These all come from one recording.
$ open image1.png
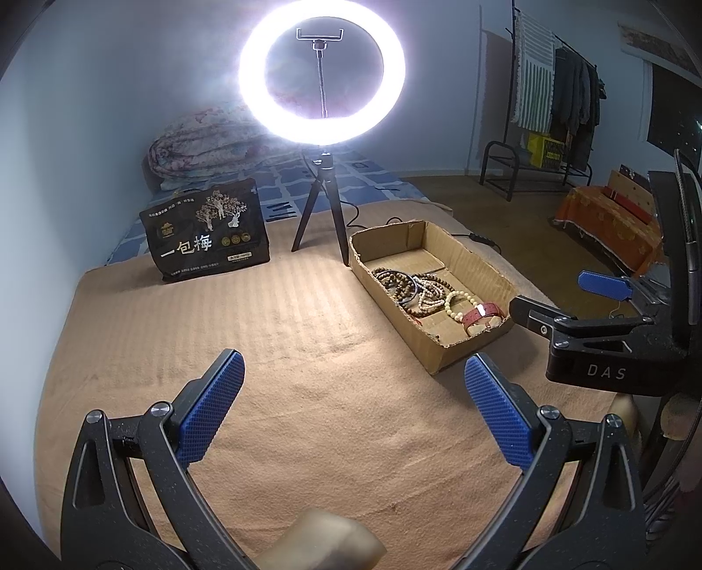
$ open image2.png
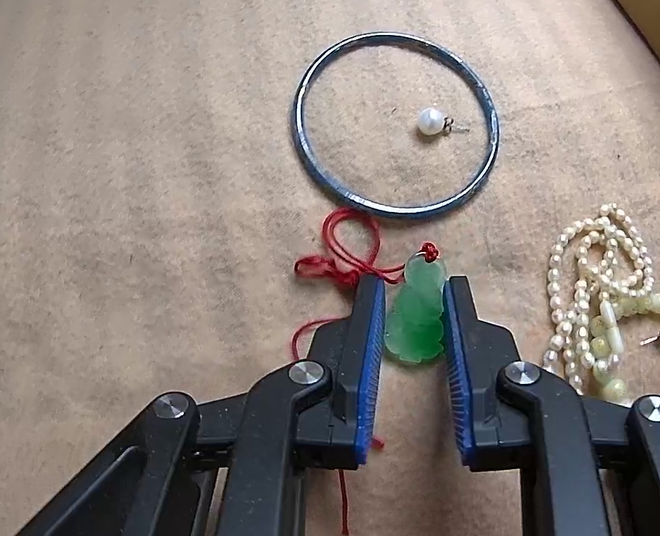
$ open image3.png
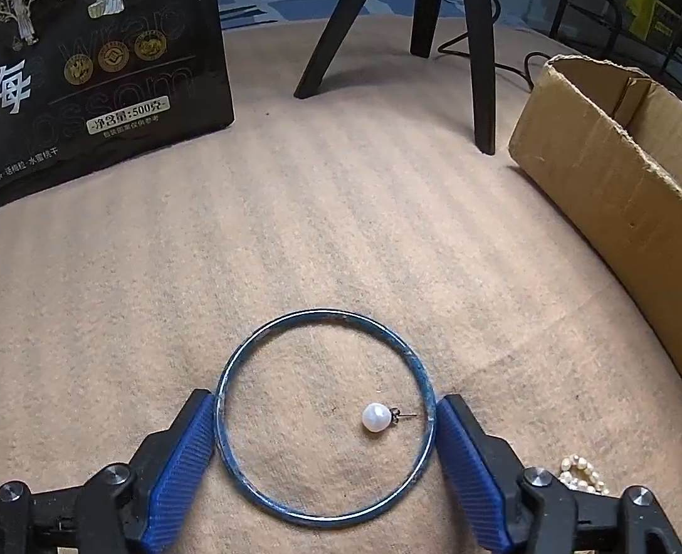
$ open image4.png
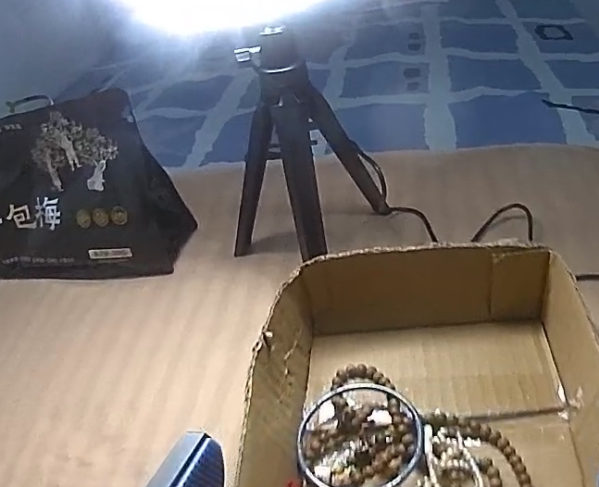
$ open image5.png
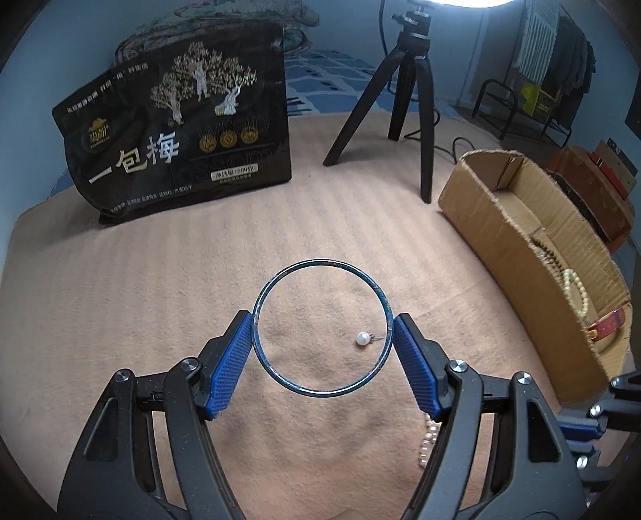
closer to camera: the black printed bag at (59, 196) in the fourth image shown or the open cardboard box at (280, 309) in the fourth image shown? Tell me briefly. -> The open cardboard box.
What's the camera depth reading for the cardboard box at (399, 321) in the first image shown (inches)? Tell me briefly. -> I'd say 13.3 in.
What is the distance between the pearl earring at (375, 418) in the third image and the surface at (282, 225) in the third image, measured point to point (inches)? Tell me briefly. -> Roughly 3.4 in.
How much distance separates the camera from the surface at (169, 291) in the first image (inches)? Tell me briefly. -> Depth: 16.9 in.
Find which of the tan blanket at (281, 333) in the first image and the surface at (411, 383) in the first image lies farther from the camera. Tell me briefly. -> The tan blanket at (281, 333) in the first image, by depth.
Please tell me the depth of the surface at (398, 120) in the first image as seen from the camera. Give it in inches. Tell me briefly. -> Around 64.6 in.
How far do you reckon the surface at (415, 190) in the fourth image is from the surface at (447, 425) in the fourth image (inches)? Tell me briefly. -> They're about 10.1 in apart.
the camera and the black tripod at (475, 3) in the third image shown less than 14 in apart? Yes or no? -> yes
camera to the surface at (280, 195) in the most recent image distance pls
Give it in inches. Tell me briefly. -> About 9.2 in from the camera.
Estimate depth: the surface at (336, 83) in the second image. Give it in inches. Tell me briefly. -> Estimated at 5.5 in.
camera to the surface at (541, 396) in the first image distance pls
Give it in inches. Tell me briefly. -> Roughly 10.5 in.
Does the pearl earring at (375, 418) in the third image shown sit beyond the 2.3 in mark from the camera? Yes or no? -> yes
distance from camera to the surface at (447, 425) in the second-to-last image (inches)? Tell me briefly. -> About 11.8 in from the camera.
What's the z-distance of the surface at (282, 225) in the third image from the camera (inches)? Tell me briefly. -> I'd say 6.2 in.
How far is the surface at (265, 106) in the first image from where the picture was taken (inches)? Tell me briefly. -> Roughly 13.5 in.
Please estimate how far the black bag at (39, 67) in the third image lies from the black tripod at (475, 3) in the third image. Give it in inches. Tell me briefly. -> 9.1 in
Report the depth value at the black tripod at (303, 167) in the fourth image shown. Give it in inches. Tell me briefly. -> Its depth is about 14.9 in.
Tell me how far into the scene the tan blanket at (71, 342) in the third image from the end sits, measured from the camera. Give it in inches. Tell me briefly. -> About 4.7 in.
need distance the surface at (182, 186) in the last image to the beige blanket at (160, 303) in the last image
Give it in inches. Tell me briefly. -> Close to 4.6 in.
